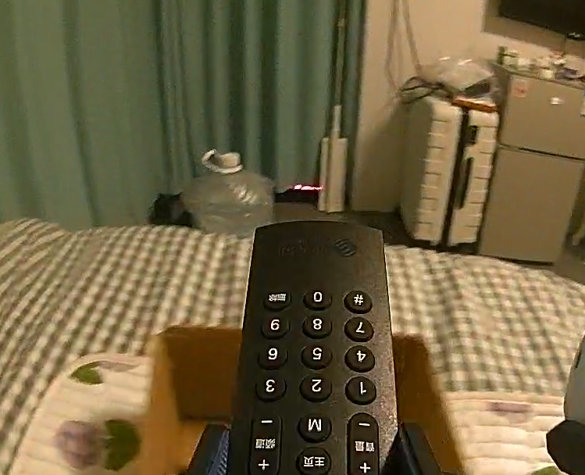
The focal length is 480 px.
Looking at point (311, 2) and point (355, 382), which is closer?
point (355, 382)

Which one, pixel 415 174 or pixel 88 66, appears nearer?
pixel 88 66

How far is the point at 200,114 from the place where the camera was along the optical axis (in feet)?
7.31

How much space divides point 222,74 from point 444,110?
103.5 centimetres

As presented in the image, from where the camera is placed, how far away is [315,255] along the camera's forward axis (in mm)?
146

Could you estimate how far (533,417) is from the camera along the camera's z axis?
369 mm

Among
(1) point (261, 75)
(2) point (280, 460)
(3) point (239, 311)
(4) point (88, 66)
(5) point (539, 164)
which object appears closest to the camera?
(2) point (280, 460)

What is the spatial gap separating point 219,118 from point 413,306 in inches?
75.76

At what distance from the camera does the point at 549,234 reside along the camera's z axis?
6.121 feet

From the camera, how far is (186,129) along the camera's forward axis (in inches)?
88.62

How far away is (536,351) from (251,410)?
424mm

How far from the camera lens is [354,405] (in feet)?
0.37

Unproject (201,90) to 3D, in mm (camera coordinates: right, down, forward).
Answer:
(-424, -702, 2175)

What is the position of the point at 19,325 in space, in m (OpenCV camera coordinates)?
(-0.286, 0.081, 0.439)

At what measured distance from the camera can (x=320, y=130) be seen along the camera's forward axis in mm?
2237

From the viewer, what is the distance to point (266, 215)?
1.76 metres

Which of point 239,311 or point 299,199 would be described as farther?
point 299,199

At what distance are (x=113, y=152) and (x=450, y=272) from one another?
1508mm

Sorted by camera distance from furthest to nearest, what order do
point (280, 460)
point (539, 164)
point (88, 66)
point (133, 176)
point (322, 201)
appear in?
point (322, 201) → point (133, 176) → point (539, 164) → point (88, 66) → point (280, 460)

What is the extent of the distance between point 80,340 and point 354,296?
1.220 ft

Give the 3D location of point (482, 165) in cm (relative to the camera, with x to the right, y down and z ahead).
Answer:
(71.9, -29.6, 173.7)

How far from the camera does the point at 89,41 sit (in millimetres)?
1445

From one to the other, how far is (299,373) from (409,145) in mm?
1987
